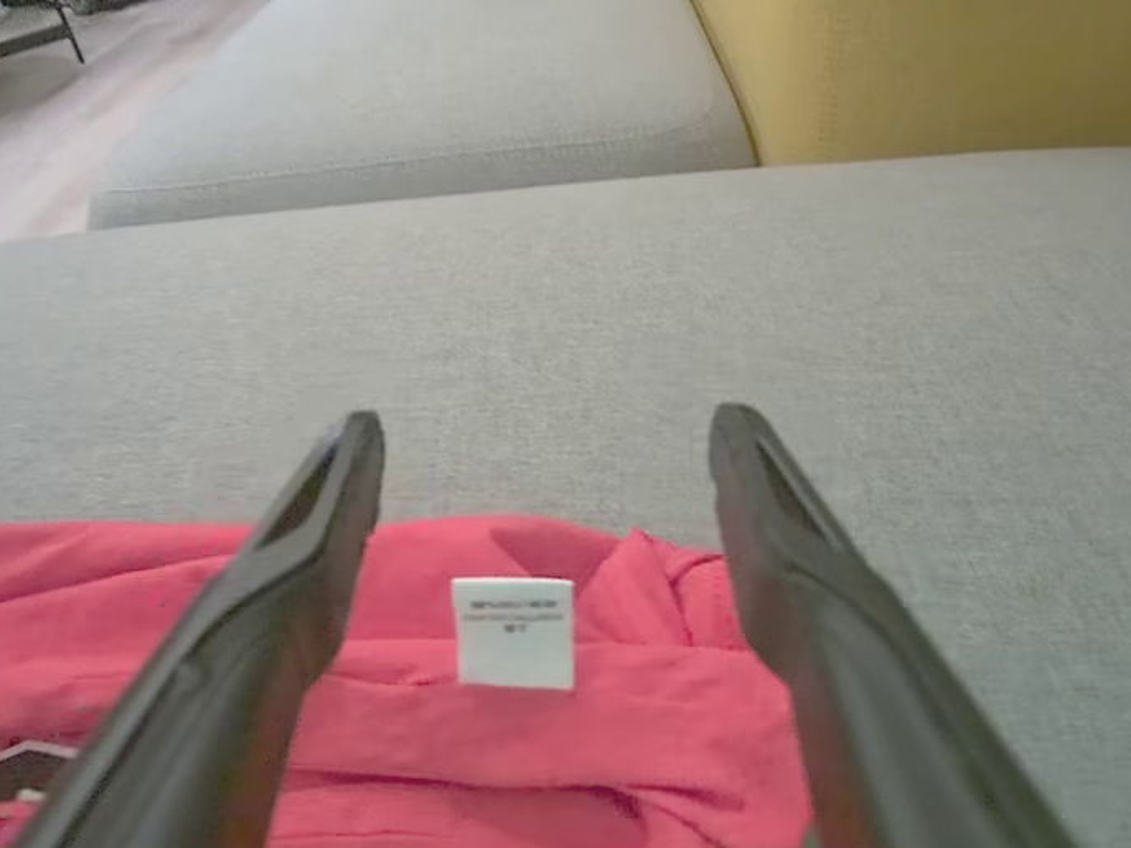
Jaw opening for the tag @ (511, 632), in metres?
Approximately 0.026 metres

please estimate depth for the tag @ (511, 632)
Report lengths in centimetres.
Approximately 18.4 centimetres

